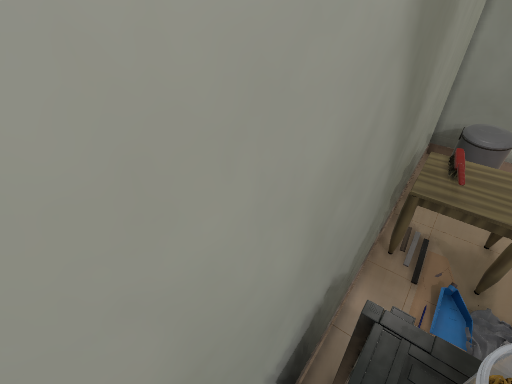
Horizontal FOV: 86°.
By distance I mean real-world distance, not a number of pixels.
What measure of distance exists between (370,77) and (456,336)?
1232mm

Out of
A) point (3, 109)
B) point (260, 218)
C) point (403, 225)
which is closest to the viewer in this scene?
point (3, 109)

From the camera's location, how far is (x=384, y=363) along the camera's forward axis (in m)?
0.542

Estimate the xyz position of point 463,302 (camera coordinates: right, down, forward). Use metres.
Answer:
(0.880, 0.469, 1.171)

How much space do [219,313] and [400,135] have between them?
74.5 centimetres

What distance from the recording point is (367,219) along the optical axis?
89.6cm

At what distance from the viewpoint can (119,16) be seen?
0.109 metres

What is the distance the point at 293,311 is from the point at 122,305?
435 millimetres

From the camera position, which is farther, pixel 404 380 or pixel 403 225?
pixel 403 225

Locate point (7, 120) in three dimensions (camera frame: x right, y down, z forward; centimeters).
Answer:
(-8.5, -2.4, 9.4)

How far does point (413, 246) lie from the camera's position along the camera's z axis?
4.723ft

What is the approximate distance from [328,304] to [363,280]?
51.8 cm

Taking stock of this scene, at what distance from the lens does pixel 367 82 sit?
1.259 ft

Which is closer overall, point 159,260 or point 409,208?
point 159,260

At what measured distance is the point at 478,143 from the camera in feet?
4.854

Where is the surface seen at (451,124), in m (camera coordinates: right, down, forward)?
(1.297, -0.448, 1.833)

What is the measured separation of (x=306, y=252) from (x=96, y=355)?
1.120 feet

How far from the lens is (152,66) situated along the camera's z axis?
0.128 metres

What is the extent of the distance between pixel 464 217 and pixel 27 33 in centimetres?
133.2

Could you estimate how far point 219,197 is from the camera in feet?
0.679

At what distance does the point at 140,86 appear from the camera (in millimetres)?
127

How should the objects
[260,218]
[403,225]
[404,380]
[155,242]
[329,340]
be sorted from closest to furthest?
[155,242] < [260,218] < [404,380] < [329,340] < [403,225]
